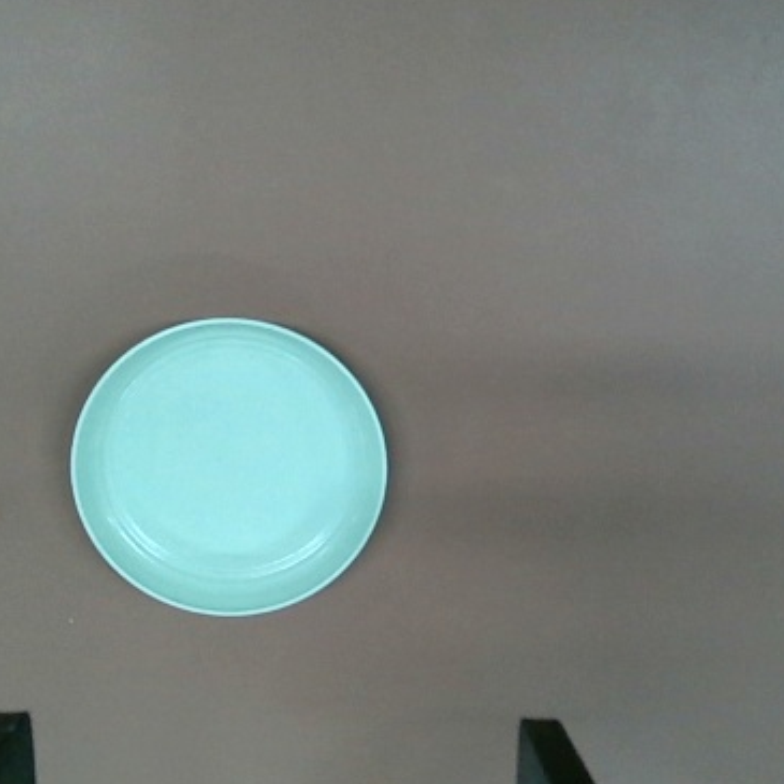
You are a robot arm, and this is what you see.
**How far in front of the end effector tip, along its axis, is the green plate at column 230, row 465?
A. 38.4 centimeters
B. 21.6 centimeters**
A

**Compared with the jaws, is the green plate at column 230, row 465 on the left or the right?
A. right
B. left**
B

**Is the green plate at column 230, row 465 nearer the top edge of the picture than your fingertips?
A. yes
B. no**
A

